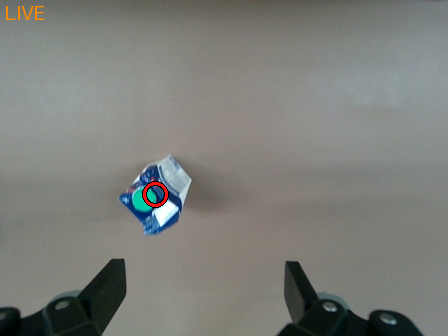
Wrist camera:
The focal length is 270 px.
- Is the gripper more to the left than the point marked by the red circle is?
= No.
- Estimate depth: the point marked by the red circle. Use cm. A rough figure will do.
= 39
